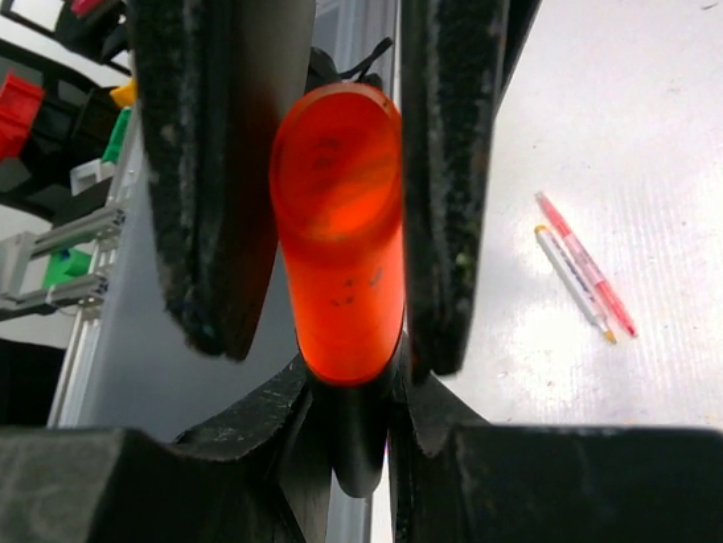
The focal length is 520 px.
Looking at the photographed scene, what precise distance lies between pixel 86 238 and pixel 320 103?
0.97 m

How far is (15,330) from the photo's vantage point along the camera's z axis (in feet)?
3.53

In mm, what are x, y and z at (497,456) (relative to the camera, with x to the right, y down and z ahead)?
(9, 12, 33)

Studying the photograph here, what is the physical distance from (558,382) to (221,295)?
0.39m

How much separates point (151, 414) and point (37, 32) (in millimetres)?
1811

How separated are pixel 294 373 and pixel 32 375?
3.775ft

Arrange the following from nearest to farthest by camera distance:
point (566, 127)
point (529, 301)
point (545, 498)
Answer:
1. point (545, 498)
2. point (529, 301)
3. point (566, 127)

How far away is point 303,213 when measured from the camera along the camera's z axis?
6.9 cm

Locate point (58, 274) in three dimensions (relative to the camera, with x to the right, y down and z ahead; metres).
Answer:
(-0.541, 0.005, 0.944)

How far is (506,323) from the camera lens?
16.89 inches

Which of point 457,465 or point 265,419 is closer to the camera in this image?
point 457,465

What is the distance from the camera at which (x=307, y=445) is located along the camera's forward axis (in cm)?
8.5

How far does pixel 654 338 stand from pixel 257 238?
0.37 m

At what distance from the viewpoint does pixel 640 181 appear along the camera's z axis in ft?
1.32

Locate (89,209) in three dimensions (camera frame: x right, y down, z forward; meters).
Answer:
(-0.577, -0.132, 1.118)

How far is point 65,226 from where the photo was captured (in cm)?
94.6

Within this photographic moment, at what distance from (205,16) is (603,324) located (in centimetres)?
39.3

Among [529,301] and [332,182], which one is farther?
[529,301]

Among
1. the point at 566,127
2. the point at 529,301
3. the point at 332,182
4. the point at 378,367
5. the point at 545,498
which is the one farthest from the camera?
the point at 566,127

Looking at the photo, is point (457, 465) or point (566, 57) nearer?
point (457, 465)

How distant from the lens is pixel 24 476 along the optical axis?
1.32 inches

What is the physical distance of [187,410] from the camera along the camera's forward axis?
0.63 meters

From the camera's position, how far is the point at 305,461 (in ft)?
0.27
